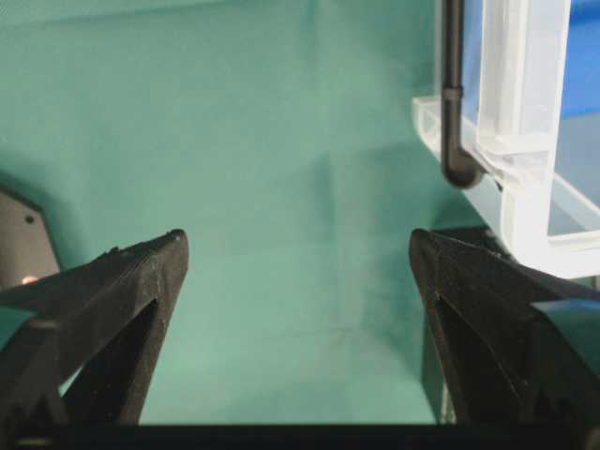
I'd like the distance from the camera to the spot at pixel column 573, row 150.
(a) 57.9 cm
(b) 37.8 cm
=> (b) 37.8 cm
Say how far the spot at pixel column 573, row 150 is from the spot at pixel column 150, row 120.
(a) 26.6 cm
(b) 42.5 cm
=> (a) 26.6 cm
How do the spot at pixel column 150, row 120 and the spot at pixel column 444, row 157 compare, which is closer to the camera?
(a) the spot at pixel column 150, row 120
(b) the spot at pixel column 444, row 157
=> (b) the spot at pixel column 444, row 157
